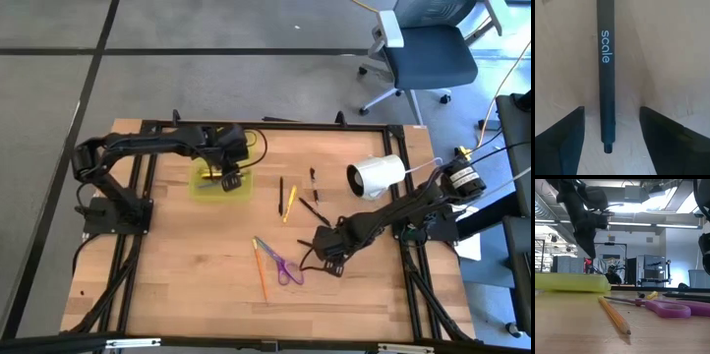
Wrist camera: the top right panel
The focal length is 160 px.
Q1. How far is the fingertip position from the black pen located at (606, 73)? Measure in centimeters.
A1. 3.1

